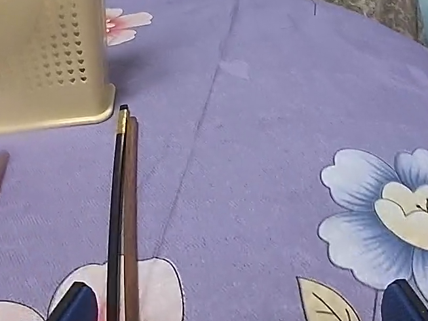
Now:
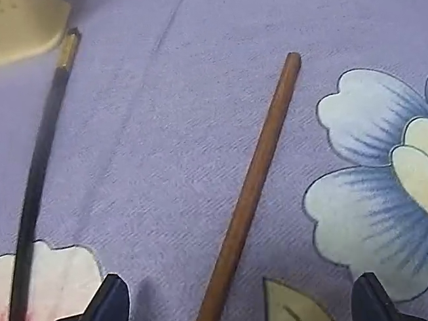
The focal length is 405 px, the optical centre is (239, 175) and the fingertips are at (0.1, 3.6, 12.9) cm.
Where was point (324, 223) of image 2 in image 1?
[333, 244]
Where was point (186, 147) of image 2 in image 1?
[231, 197]
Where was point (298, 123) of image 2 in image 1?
[308, 184]
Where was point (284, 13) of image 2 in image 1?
[291, 109]
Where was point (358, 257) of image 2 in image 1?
[358, 264]
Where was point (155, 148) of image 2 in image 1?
[207, 197]
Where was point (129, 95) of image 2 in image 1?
[181, 160]
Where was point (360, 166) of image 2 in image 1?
[353, 211]
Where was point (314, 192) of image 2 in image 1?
[325, 226]
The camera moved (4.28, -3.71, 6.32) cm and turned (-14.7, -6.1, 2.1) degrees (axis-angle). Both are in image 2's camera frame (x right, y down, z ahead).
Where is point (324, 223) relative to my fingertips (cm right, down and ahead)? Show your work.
In image 1: (333, 244)
Lens distortion: small
With the camera's turn undone = (333, 244) rotated by (14.7, 6.1, -2.1) degrees = (379, 135)
Shift in y = 135 − 223 = -88 px
Pixels from centre = 135 − 175 = -40 px
Depth = (focal length × move down − pixels from centre × move ahead) / shift = (405 × (-3.71) − (-40) × 6.32) / (-88) = (-1502.55 − (-252.8)) / (-88) = -1249.75 / (-88) = 14.2 cm
Right of the camera = (x − centre x) × depth / focal length = (324 − 239) × 14.2 / 405 = 3.0 cm
Down from the camera = (y − centre y) × depth / focal length = (223 − 175) × 14.2 / 405 = 1.7 cm
Offset = (right, down, depth) − fingertips = (3.0, 1.7, 14.2) − (0.1, 3.6, 12.9) = (2.9, -1.9, 1.3) cm
Between the fingers? no
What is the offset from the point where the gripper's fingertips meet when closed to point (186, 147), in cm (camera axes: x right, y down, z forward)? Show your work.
In image 1: (231, 197)
Lens distortion: small
With the camera's turn undone = (231, 197) rotated by (14.7, 6.1, -2.1) degrees = (274, 91)
Shift in x = 274 − 186 = 88 px
Pixels from centre = 274 − 239 = 35 px
Depth = (focal length × move right − pixels from centre × move ahead) / shift = (405 × 4.28 − 35 × 6.32) / 88 = (1733.4 − 221.2) / 88 = 1512.2 / 88 = 17.2 cm
Right of the camera = (x − centre x) × depth / focal length = (186 − 239) × 17.2 / 405 = -2.3 cm
Down from the camera = (y − centre y) × depth / focal length = (147 − 175) × 17.2 / 405 = -1.2 cm
Offset = (right, down, depth) − fingertips = (-2.3, -1.2, 17.2) − (0.1, 3.6, 12.9) = (-2.4, -4.8, 4.3) cm
Between the fingers? no
